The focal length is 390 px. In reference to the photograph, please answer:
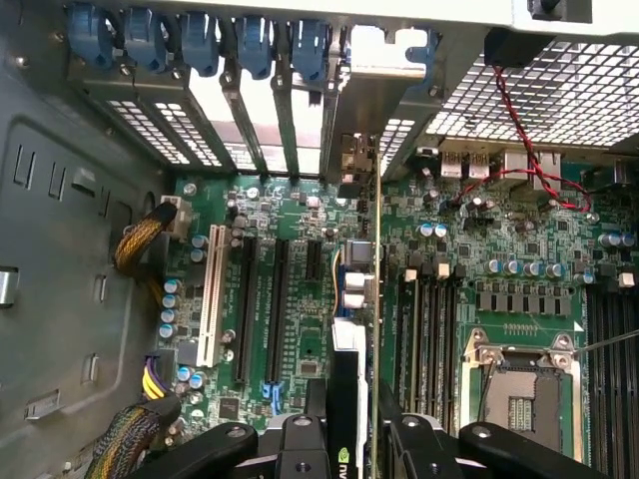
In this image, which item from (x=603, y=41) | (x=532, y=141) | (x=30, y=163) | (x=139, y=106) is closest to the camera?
(x=603, y=41)

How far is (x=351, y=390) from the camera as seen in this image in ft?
0.38

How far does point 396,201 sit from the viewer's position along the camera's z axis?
26.2cm

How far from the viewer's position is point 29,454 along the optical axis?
15.0 centimetres

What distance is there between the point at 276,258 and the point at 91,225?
10.7 cm

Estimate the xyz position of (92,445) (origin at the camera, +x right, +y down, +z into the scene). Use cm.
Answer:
(-11.2, 10.0, 19.3)

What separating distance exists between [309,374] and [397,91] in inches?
7.24

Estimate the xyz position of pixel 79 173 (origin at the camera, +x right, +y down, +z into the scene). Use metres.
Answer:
(-0.104, -0.031, 0.170)

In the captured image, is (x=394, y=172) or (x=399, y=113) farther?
(x=394, y=172)

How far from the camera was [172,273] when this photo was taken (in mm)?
252

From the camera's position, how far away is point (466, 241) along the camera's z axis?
0.26 metres

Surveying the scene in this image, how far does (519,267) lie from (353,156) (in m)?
0.16

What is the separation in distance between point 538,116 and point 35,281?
24.0 centimetres

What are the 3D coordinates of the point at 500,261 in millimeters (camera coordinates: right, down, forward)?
(120, 12, 257)

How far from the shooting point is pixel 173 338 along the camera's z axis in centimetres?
24.6

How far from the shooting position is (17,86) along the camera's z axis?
0.430ft

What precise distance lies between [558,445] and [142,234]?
27.2 centimetres

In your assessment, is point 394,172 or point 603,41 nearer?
point 603,41

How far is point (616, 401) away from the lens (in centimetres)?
24.5

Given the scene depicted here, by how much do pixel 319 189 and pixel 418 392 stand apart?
0.14m

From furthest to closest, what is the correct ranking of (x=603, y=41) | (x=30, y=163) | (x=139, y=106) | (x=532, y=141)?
(x=532, y=141) > (x=139, y=106) > (x=30, y=163) > (x=603, y=41)

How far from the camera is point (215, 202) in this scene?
259 mm

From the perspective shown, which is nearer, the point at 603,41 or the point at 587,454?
the point at 603,41
